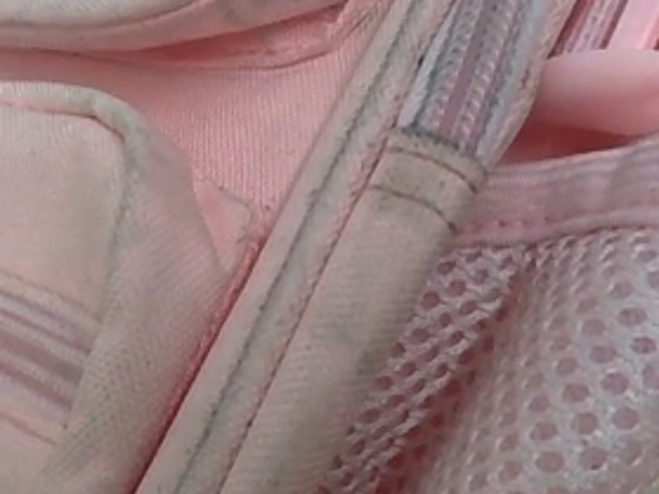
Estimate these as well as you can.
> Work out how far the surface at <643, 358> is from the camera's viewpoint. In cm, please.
Around 7.6 cm
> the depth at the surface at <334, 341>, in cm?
Around 10.0 cm
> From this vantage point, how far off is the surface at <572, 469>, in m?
Around 0.074 m
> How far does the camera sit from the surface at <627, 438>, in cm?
Around 7.4 cm
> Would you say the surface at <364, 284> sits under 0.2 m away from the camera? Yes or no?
Yes
